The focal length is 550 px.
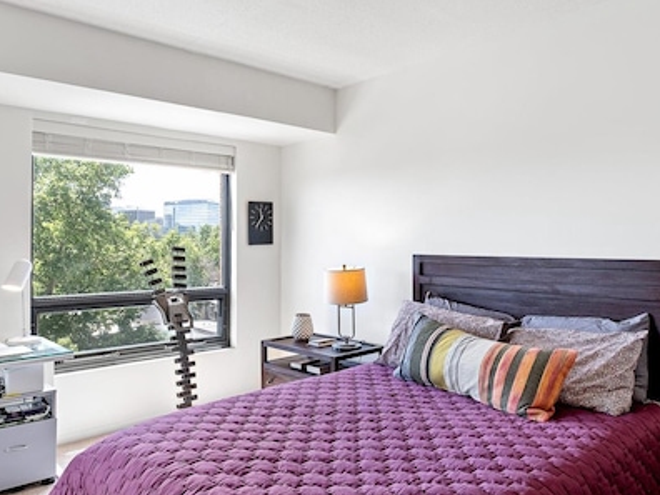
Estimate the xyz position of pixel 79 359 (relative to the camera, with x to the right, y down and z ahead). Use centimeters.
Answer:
(-172, 77, 381)

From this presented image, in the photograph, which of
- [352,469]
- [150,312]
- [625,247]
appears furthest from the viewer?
[150,312]

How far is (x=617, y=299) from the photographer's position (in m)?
2.66

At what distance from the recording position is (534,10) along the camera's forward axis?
2.80 meters

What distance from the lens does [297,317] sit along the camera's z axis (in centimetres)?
395

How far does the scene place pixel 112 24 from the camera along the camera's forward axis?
118 inches

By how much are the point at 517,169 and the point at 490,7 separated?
0.88m

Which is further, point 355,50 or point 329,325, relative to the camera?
point 329,325

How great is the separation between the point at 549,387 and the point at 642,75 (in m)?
1.57

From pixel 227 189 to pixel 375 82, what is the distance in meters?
1.49

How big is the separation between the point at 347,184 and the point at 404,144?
0.60 meters

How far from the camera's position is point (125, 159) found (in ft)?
12.7

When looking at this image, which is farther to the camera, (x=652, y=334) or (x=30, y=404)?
(x=30, y=404)

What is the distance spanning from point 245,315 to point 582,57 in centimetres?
305

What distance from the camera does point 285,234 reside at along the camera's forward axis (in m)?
4.68

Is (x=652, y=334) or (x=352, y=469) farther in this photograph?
(x=652, y=334)

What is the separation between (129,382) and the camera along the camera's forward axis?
3.91m

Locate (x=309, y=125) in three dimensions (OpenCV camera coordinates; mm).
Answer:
(-150, -895, 4044)

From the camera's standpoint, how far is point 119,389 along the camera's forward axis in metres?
3.86

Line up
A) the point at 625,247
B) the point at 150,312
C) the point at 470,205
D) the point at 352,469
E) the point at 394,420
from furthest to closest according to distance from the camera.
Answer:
the point at 150,312 → the point at 470,205 → the point at 625,247 → the point at 394,420 → the point at 352,469

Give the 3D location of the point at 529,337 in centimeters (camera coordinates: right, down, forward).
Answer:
(99, 45, 270)

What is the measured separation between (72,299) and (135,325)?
19.8 inches

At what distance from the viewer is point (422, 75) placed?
3.59 metres
